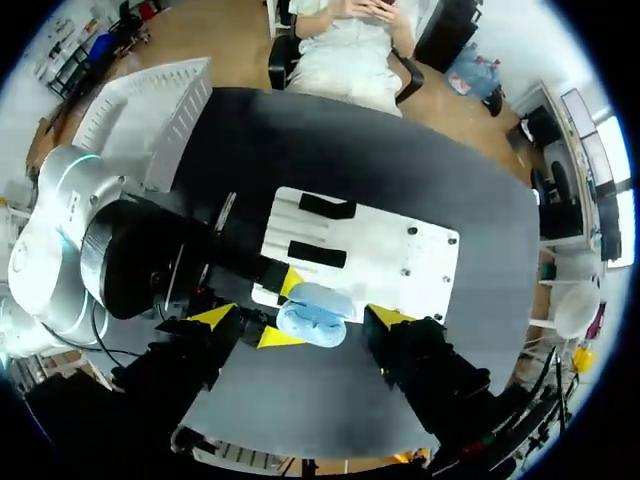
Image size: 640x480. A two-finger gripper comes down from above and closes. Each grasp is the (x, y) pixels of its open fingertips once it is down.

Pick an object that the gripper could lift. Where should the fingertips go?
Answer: [[322, 225], [328, 194]]

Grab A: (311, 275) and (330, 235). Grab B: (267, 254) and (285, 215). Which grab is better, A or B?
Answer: A

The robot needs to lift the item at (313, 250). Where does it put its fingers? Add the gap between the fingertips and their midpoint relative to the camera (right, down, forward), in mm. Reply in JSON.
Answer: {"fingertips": [[311, 270], [318, 238]], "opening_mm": 42, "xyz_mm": [9, 27, 266]}

